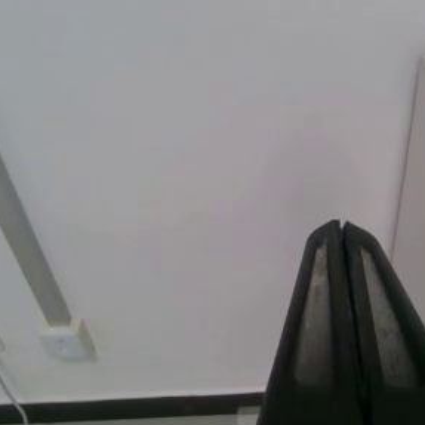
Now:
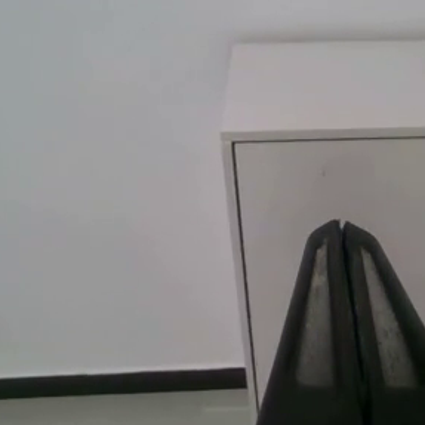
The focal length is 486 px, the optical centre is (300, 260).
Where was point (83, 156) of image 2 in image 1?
[234, 173]
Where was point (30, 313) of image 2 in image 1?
[149, 334]
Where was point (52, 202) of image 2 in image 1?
[193, 221]
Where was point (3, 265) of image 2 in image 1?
[130, 287]
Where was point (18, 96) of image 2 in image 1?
[177, 112]
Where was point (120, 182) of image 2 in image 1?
[268, 201]
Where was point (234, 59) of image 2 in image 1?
out of view
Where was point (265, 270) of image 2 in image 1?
out of view
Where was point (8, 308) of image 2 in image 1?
[127, 330]
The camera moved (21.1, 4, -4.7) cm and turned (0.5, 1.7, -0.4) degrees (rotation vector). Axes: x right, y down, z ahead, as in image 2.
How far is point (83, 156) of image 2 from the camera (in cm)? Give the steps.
Same point in image 1: (234, 173)
Lens distortion: small
With the camera's turn undone = (234, 173) rotated by (-0.5, -1.7, 0.4) degrees = (220, 176)
Disparity in x = 220 - 83 = 137 px
Pixels from centre = 220 - 300 = -80 px
Depth = (focal length * move right - pixels from centre * move ahead) / disparity = (486 * 21.1 - (-80) * (-4.7)) / 137 = (10254.6 - 376) / 137 = 9878.6 / 137 = 72.1 cm
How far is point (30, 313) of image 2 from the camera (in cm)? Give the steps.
Same point in image 1: (149, 334)
Lens distortion: small
With the camera's turn undone = (149, 334) rotated by (-0.5, -1.7, 0.4) degrees = (132, 338)
Disparity in x = 132 - 30 = 102 px
Pixels from centre = 132 - 300 = -168 px
Depth = (focal length * move right - pixels from centre * move ahead) / disparity = (486 * 21.1 - (-168) * (-4.7)) / 102 = (10254.6 - 789.6) / 102 = 9465 / 102 = 92.8 cm
